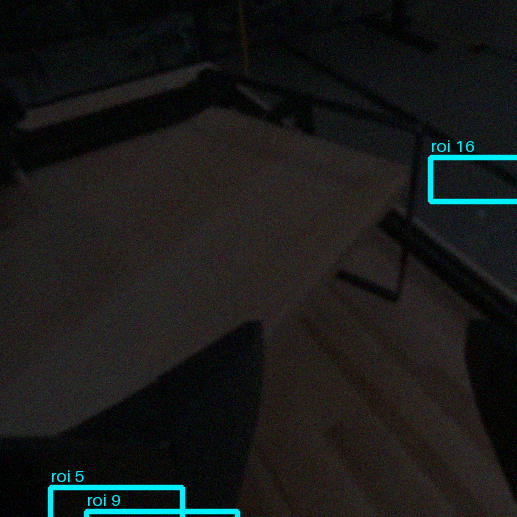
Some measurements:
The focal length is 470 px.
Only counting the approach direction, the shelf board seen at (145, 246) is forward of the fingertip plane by 17.5 cm.
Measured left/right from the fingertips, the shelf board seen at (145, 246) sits 12.4 cm to the left.
